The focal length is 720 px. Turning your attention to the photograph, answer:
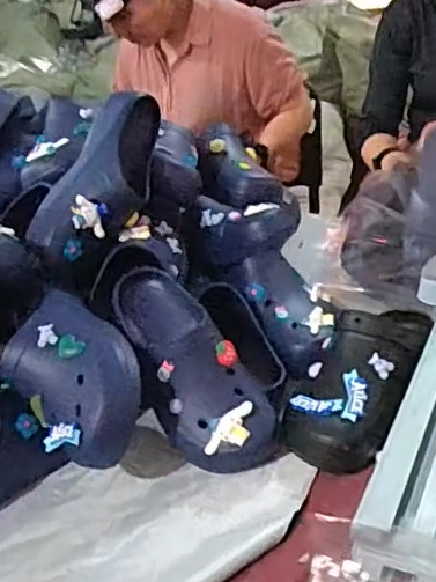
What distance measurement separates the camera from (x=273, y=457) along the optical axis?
0.75 m

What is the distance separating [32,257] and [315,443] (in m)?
0.38

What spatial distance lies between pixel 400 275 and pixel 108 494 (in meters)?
0.51

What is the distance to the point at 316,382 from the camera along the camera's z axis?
2.682 feet

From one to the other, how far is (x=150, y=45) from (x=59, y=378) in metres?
1.17

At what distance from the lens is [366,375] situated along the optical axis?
0.77 metres

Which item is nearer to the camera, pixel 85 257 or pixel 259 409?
pixel 259 409

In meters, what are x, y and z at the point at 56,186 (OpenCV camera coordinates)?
(-0.214, -0.138, 0.941)

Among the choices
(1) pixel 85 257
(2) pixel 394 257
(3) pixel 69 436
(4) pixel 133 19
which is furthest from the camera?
(4) pixel 133 19

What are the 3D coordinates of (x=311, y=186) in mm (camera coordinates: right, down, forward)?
(268, -299, 2047)

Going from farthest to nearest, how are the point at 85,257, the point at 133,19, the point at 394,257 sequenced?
1. the point at 133,19
2. the point at 394,257
3. the point at 85,257

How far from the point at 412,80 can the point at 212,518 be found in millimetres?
1093

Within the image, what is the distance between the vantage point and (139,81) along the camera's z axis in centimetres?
175.6

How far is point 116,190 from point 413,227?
42.5 cm

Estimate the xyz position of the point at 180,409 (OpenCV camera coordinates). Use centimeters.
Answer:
(-3.9, 12.5, 76.4)

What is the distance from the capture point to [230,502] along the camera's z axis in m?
0.72

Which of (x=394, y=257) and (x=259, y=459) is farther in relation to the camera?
(x=394, y=257)

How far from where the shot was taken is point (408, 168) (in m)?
1.21

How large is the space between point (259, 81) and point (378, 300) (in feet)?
2.81

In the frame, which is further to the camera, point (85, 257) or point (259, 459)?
point (85, 257)

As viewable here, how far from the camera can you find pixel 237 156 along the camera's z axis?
1163mm

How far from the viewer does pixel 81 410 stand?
28.24 inches

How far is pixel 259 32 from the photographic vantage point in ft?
5.38
